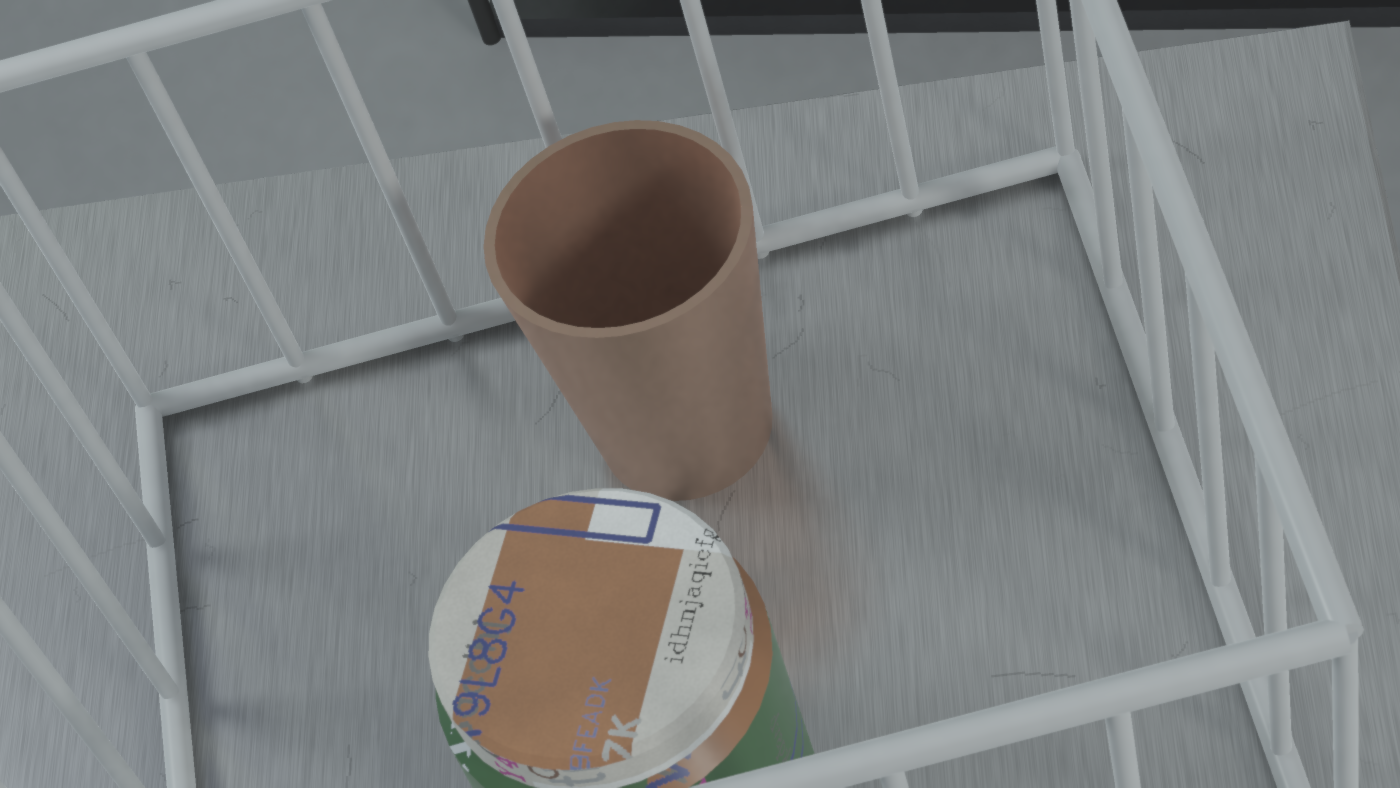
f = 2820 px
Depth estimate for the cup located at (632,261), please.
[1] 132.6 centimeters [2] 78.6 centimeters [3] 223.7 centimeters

2

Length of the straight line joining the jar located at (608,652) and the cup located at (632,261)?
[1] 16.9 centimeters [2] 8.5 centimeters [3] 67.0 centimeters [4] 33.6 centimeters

1

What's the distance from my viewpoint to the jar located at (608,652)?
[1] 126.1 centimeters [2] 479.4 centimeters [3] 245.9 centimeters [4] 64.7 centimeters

4

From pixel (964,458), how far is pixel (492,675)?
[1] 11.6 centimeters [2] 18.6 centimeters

2

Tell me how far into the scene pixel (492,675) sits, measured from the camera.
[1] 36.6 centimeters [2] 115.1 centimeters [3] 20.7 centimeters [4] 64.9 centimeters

4

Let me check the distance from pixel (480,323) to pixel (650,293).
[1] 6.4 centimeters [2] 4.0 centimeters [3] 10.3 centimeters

1

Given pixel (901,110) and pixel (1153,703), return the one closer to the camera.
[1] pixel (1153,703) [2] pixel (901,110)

1

